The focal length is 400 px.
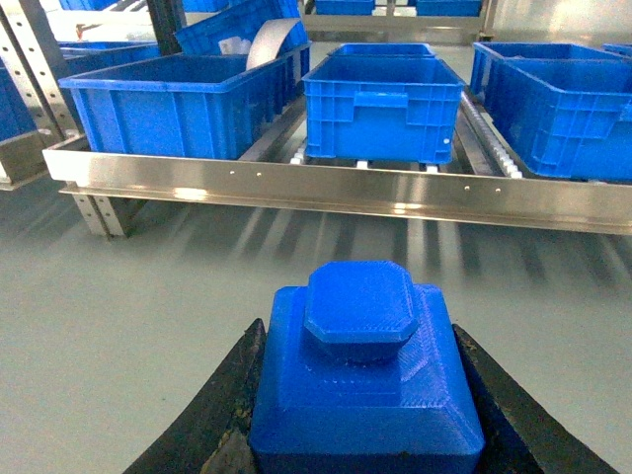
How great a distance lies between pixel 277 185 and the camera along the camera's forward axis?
80.9cm

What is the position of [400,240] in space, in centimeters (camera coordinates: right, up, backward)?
(22.5, 1.4, -117.2)

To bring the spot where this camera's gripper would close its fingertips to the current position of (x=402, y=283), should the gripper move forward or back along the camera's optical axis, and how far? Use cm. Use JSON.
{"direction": "back", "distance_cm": 2.2}

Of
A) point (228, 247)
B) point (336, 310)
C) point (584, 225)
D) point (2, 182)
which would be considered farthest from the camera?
point (228, 247)

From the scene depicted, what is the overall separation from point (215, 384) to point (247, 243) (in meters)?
1.13

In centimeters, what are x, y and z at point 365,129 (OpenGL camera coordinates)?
(8.5, 23.7, -81.4)

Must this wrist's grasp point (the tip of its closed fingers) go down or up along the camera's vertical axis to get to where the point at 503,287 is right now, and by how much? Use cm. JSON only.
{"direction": "down", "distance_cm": 8.8}

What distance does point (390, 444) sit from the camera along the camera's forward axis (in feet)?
0.21

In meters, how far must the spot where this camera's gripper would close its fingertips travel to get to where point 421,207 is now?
0.71

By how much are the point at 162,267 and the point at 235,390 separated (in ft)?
3.71

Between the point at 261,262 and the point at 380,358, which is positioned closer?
the point at 380,358

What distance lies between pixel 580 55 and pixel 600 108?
786 millimetres

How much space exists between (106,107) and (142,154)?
111mm

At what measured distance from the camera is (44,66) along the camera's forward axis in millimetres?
880

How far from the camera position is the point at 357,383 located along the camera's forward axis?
0.07 meters

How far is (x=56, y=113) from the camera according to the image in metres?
0.95

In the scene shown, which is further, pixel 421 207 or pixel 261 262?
pixel 261 262

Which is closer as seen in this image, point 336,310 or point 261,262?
point 336,310

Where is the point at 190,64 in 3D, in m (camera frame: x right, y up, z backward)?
(-0.396, 0.535, -1.169)

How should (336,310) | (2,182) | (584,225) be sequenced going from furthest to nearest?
(2,182) > (584,225) > (336,310)

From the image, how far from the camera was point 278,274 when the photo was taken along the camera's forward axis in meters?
1.08

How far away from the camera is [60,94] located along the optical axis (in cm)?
91.7

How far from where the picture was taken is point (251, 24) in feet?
3.74

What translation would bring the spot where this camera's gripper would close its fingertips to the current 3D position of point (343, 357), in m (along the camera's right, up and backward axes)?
(-0.005, 0.002, 0.028)

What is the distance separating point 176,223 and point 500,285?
38.48 inches

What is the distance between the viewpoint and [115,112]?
2.582 ft

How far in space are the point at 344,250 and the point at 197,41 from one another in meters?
0.77
